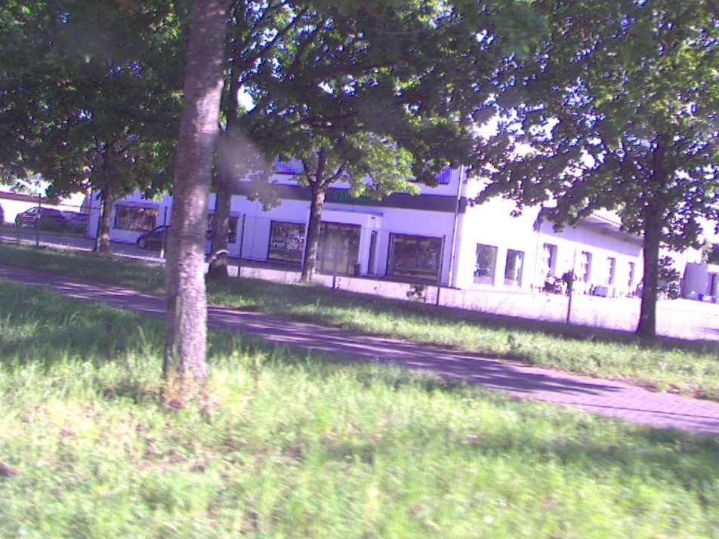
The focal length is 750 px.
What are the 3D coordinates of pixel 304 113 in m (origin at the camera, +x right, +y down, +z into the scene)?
(-1.24, -3.49, 17.47)

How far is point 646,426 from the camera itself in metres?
6.50

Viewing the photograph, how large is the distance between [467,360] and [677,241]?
9.57 m

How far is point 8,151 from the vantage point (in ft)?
77.4

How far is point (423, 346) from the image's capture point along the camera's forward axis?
10686mm

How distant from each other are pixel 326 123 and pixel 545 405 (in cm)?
1112

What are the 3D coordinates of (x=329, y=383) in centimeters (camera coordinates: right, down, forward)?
(-26, 100, 684)

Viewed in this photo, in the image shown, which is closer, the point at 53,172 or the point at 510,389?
the point at 510,389

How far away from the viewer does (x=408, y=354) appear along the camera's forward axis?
9.83 metres

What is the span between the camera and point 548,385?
8.50 m

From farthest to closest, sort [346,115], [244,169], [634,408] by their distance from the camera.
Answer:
1. [244,169]
2. [346,115]
3. [634,408]

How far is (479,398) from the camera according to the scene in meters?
7.02

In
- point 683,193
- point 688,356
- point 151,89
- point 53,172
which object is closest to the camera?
point 688,356

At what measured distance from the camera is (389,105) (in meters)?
14.8

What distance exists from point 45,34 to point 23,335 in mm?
8945

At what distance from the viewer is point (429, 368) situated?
352 inches

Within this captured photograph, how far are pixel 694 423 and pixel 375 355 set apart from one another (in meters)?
3.94

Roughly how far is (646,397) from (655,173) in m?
8.29

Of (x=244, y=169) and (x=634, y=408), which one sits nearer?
(x=634, y=408)

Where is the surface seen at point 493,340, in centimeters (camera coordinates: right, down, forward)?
(208, 105, 1133)

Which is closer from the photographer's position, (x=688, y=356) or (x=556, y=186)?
(x=688, y=356)

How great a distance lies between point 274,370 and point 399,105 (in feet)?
33.4

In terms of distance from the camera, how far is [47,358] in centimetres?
693
